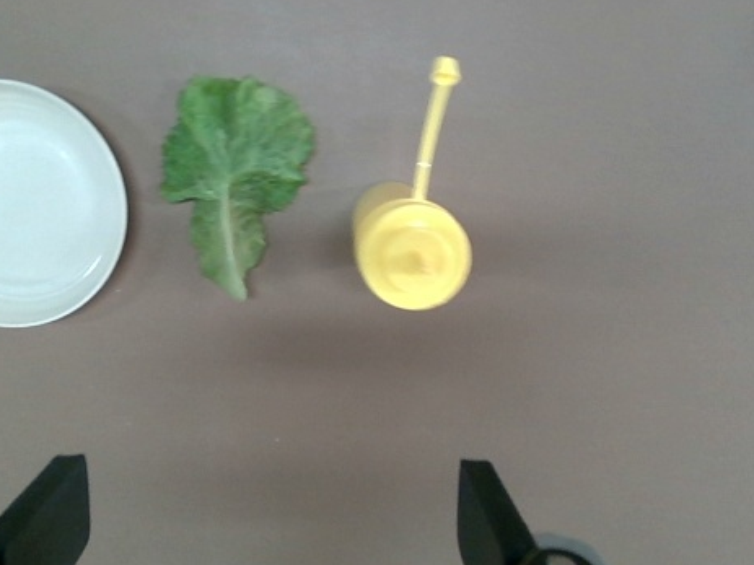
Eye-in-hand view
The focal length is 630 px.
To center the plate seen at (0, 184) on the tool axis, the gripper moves 24.8 cm to the left and 6.8 cm up.
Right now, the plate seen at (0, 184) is 44.5 cm from the gripper tips.
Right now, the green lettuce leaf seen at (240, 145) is 36.1 cm from the gripper tips.
